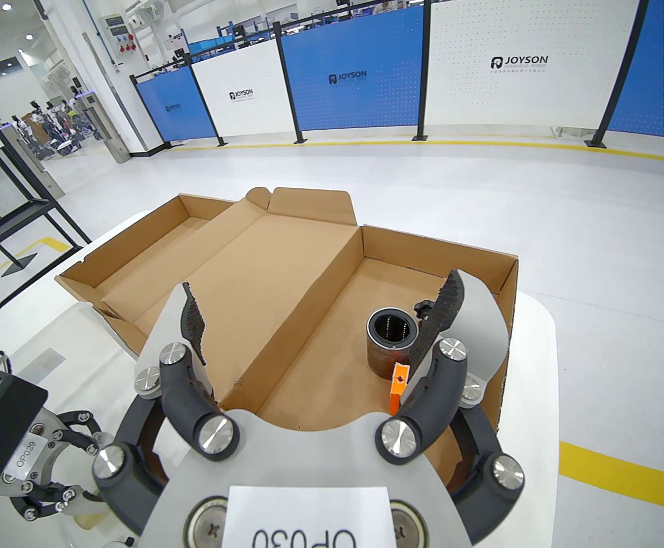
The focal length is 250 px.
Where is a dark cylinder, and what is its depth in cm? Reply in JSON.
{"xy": [389, 343], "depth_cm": 24.3}
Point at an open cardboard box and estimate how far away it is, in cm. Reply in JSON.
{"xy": [436, 255], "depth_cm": 35.7}
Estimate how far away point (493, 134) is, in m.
2.119
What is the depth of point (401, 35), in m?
1.928
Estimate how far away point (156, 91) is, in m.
3.530
